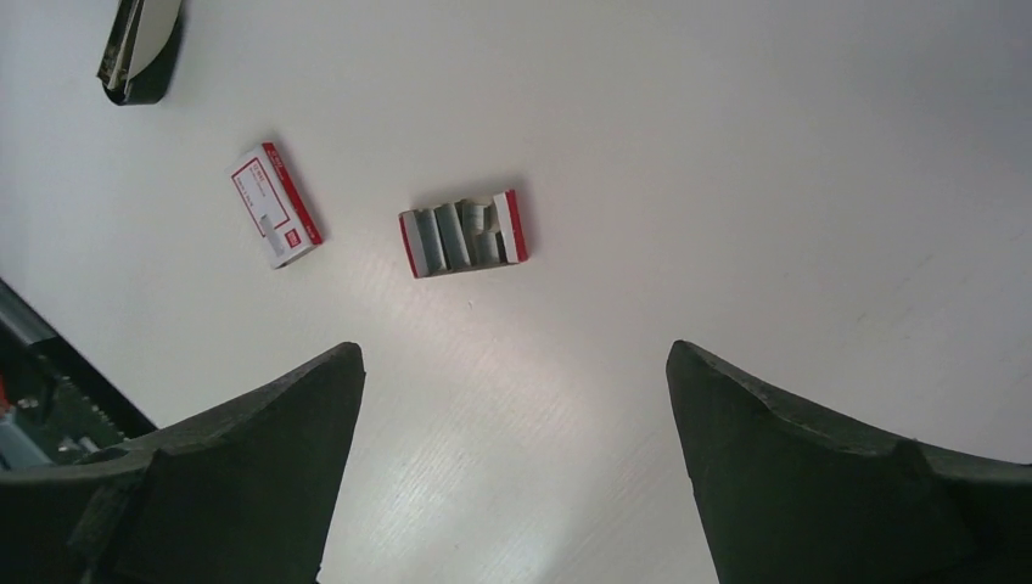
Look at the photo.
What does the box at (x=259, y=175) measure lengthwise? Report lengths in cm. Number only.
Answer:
6.9
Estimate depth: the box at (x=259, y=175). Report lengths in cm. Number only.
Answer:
31.9
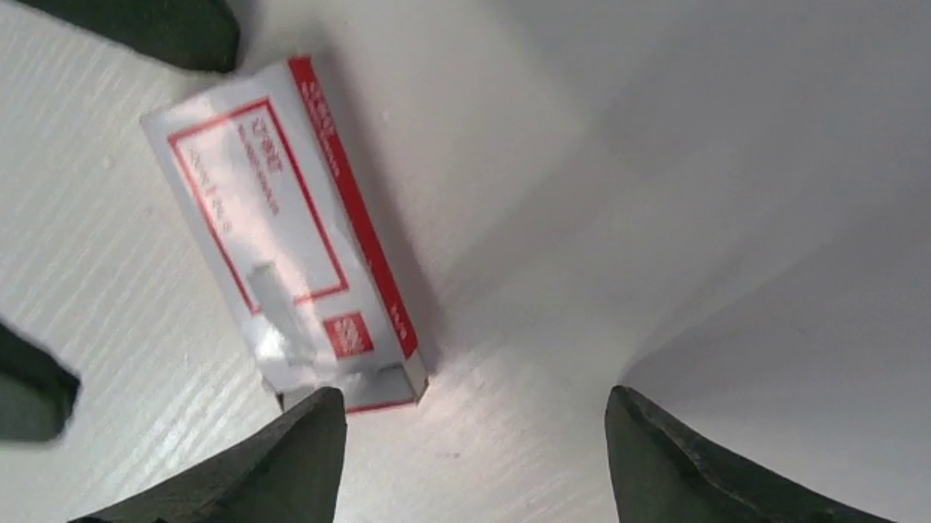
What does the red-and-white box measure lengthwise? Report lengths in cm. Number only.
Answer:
7.6
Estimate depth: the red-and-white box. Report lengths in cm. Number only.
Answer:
13.2
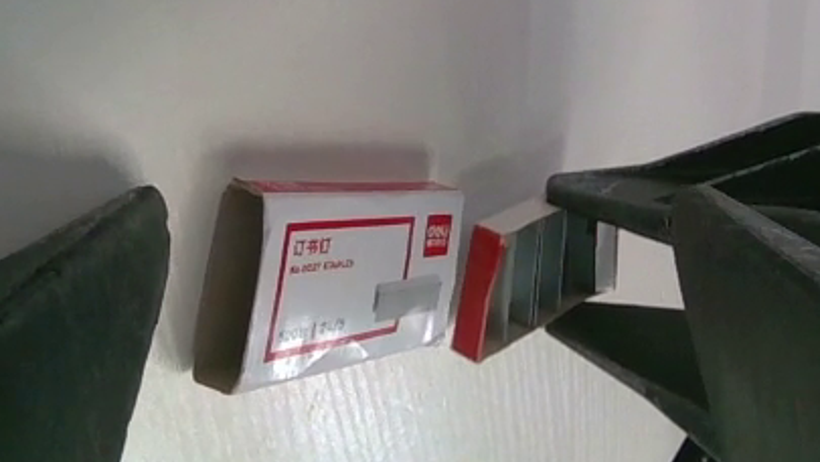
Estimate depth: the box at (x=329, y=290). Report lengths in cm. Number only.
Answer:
17.7
